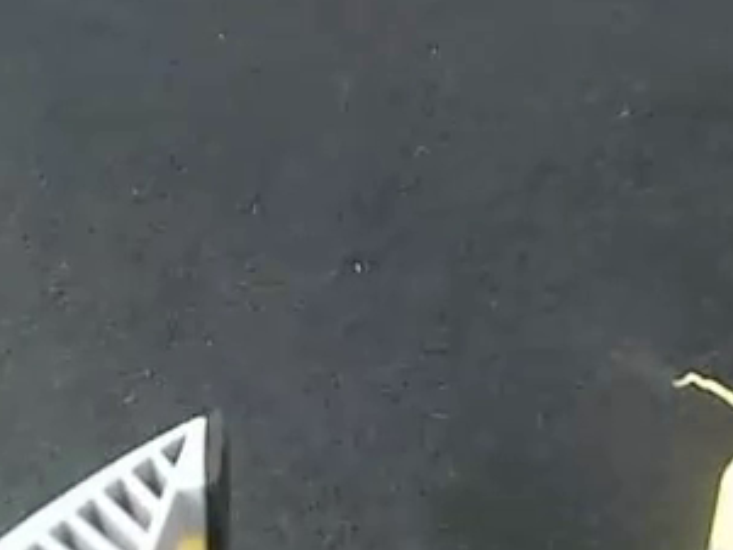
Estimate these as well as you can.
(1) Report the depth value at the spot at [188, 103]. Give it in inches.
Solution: 11.7 in
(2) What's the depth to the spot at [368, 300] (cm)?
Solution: 25.7 cm
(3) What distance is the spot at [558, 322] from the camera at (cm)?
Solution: 25.0 cm
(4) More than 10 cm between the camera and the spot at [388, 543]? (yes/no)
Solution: yes
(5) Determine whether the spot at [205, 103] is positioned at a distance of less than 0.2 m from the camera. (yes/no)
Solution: no
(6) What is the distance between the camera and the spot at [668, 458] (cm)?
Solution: 23.1 cm
